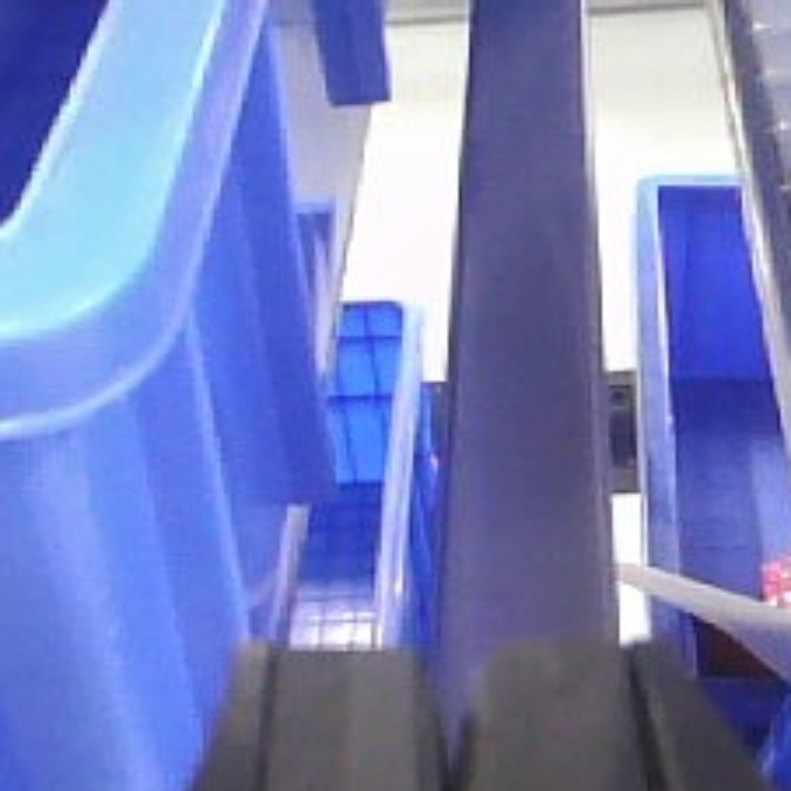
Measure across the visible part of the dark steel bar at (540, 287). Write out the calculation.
Physical size ≈ 3.8 cm
Edges: (453, 287), (600, 287)
Size in the image = 600 − 453 = 147 px
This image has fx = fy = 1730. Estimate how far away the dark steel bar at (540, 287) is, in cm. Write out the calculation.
Depth = focal length × physical size ÷ size in the image = 1730 × 3.8 ÷ 147 = 44.7 cm
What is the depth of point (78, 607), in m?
0.23
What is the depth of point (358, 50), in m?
0.55
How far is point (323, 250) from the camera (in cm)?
43.6
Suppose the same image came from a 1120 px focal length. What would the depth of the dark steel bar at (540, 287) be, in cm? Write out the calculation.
Depth = focal length × physical size ÷ size in the image = 1120 × 3.8 ÷ 147 = 29.0 cm
